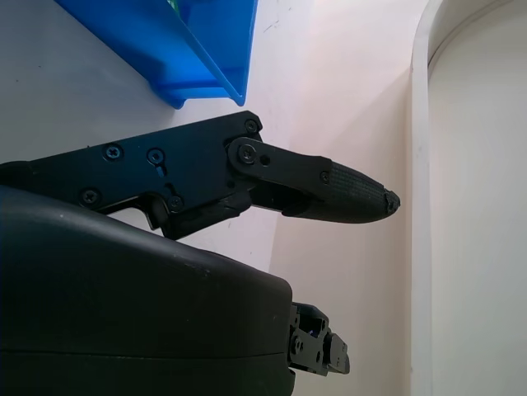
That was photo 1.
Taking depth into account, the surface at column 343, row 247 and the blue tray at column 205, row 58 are 571 mm apart.
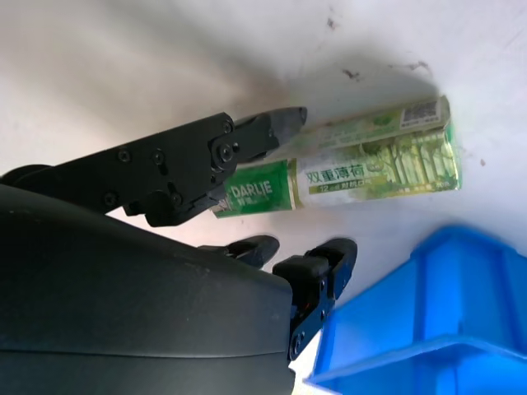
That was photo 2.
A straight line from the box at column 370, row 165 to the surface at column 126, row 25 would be 142 mm long.
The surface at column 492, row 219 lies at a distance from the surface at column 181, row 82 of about 211 mm.
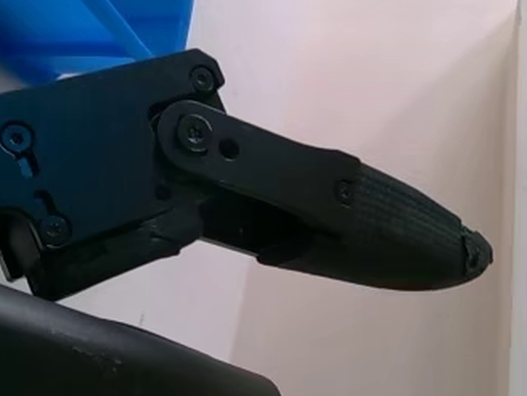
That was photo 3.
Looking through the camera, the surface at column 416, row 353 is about 684 mm away.
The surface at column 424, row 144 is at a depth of 803 mm.
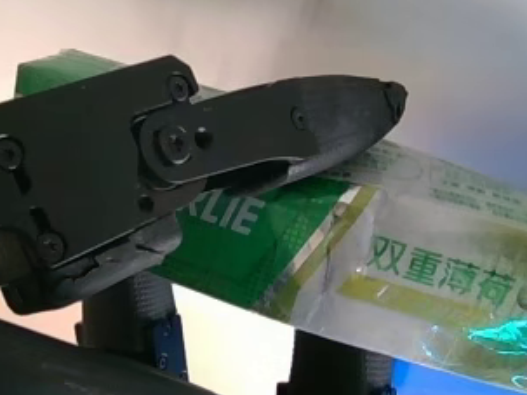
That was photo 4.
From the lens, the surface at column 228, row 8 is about 168 mm away.
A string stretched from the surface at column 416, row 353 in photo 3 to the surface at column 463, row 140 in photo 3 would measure 272 mm.
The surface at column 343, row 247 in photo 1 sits 714 mm from the camera.
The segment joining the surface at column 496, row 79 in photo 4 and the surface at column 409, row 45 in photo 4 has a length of 25 mm.
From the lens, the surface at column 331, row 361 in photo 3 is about 707 mm away.
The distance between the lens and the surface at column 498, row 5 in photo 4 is 159 mm.
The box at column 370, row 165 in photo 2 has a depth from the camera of 148 mm.
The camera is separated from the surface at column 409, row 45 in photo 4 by 173 mm.
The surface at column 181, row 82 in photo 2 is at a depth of 182 mm.
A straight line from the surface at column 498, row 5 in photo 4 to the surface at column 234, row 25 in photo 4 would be 62 mm long.
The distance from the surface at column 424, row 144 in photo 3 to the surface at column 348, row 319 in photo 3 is 246 mm.
